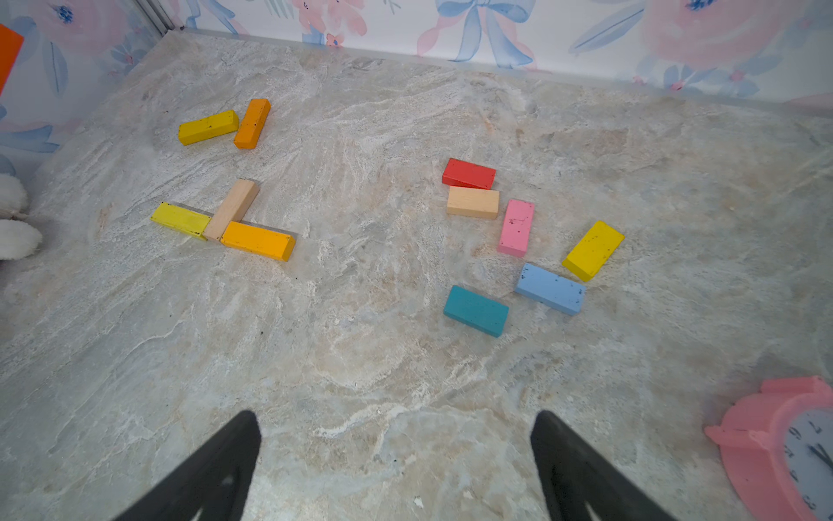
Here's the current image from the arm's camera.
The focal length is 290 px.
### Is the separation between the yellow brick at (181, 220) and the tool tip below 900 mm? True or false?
true

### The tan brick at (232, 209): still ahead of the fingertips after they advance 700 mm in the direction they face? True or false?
false

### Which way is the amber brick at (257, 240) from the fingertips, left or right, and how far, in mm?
left 175 mm

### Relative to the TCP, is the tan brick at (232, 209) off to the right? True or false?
false

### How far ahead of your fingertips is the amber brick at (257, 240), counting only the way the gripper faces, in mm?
267 mm

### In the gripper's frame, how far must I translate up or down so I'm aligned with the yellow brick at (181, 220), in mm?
down 40 mm

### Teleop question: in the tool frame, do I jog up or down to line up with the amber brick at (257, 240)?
down

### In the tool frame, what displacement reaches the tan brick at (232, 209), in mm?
left 220 mm, then down 27 mm, then forward 306 mm

